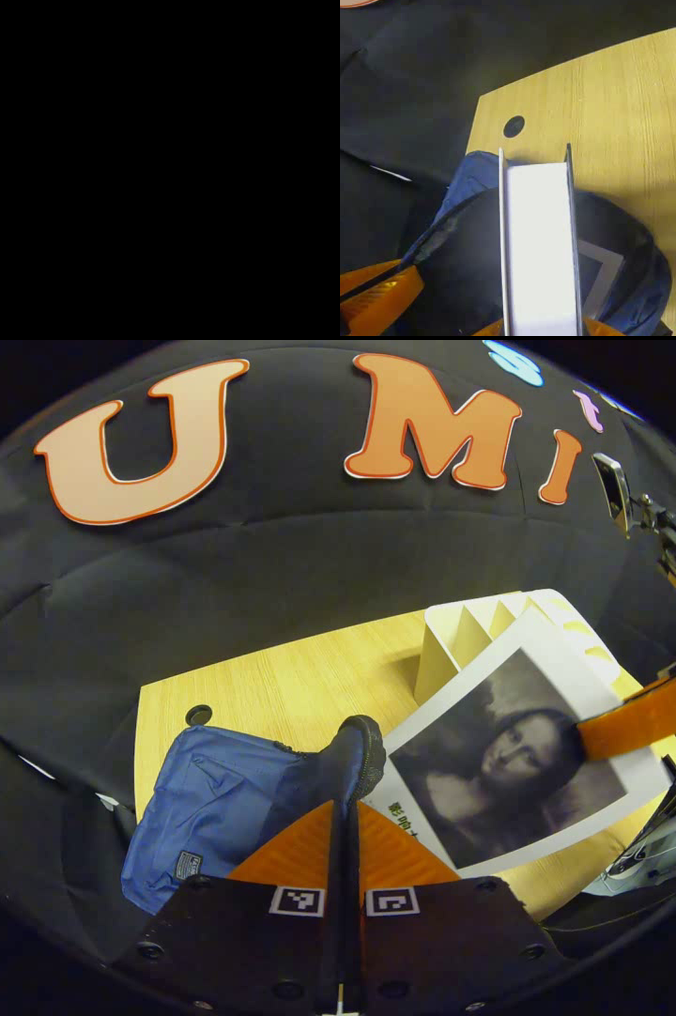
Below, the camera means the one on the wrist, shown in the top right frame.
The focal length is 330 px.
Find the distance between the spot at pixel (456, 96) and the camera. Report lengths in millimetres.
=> 772 millimetres or so.
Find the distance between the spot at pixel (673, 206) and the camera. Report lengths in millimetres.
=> 396 millimetres or so.
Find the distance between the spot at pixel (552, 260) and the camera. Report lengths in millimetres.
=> 132 millimetres or so.
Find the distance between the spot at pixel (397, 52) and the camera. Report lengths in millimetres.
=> 599 millimetres or so.
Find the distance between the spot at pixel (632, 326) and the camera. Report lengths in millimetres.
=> 340 millimetres or so.
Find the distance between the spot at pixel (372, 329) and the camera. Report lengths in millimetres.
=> 214 millimetres or so.
